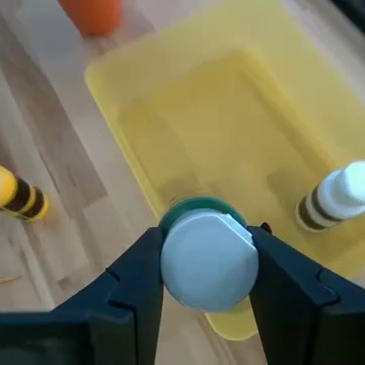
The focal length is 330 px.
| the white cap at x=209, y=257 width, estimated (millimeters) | 26 |
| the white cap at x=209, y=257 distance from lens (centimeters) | 9 |
